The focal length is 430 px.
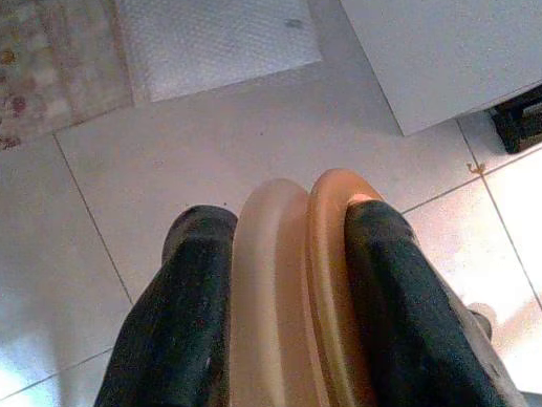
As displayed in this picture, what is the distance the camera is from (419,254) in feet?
0.242

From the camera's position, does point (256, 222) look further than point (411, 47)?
No

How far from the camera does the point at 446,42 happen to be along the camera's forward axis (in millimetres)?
467

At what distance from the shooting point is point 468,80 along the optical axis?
464 millimetres

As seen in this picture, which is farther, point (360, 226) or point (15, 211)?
point (15, 211)

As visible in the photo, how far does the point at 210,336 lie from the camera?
0.062 metres

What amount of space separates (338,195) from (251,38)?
0.622 metres

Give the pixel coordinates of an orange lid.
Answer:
[322, 297]

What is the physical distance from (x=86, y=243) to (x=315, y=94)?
42.1cm

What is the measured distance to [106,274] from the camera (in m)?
0.634

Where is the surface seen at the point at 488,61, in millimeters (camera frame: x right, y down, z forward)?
(214, -140, 422)

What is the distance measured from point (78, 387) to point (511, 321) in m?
0.688

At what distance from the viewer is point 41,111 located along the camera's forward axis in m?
0.636

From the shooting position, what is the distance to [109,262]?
2.084 ft

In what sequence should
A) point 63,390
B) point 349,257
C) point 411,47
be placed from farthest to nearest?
1. point 63,390
2. point 411,47
3. point 349,257

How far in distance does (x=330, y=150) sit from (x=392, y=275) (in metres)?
0.620

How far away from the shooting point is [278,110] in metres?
0.667

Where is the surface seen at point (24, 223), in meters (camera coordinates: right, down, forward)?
(-0.370, 0.031, 0.627)
